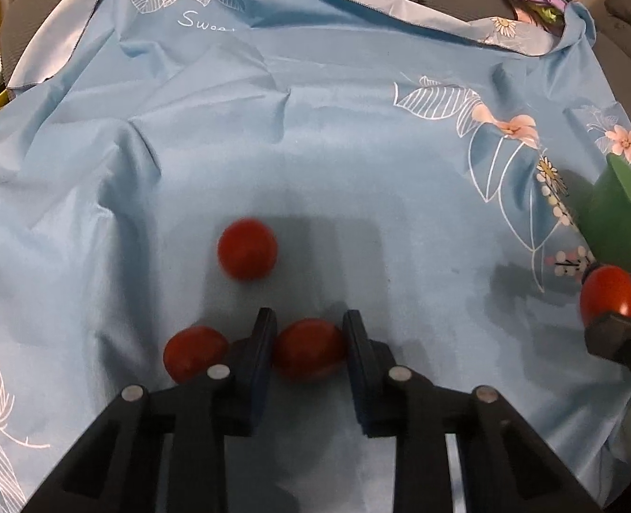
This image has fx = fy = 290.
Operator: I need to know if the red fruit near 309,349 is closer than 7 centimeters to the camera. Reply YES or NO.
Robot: NO
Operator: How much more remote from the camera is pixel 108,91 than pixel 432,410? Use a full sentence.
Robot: In this image, pixel 108,91 is behind pixel 432,410 by roughly 13.0 centimeters.
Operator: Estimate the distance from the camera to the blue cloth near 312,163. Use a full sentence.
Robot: The image puts the blue cloth near 312,163 at a depth of 17.7 centimeters.
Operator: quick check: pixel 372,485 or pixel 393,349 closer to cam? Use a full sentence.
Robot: Pixel 372,485 and pixel 393,349 differ in depth, and the closer of them is pixel 372,485.
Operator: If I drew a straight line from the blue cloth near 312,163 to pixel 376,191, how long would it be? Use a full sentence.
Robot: distance from the blue cloth near 312,163 to pixel 376,191 is roughly 4.4 centimeters
